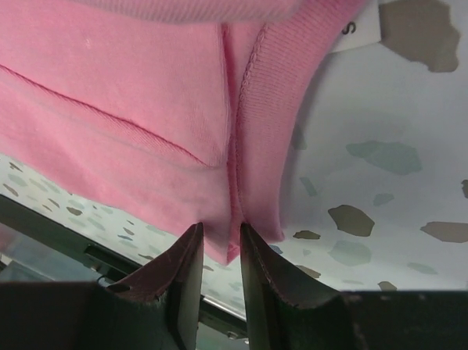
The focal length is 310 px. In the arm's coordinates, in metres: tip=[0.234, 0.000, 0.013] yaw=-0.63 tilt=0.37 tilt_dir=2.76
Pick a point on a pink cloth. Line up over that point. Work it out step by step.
Pink cloth: at (160, 121)
Spot straight below the gripper: (220, 229)
Error right in the picture ~ -0.021 m
Error up in the picture ~ 0.063 m
Picture right, in the arm's axes = (cos(yaw), sin(yaw)) = (cos(-0.63), sin(-0.63)) = (0.808, -0.589)
Picture up, in the arm's axes = (-sin(yaw), cos(yaw)) = (0.589, 0.808)
Move = error right * picture right + error up * picture up = -0.021 * (0.808, -0.589) + 0.063 * (0.589, 0.808) = (0.020, 0.063) m
New position = tip + move = (0.234, 0.000) + (0.020, 0.063) = (0.254, 0.063) m
Length of the move = sqrt(0.020**2 + 0.063**2) = 0.066 m
Lined up to begin with (within 0.02 m)? 0.066 >= 0.02, so no
